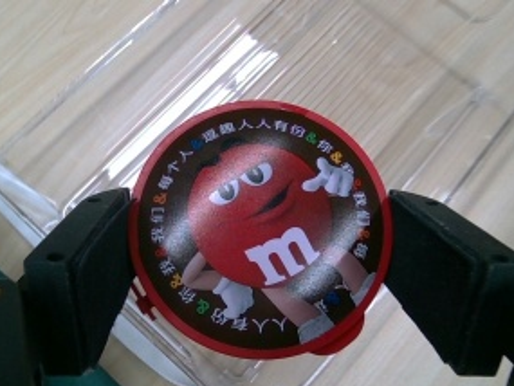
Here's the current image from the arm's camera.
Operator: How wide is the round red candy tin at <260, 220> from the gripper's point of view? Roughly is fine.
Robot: 0.06 m
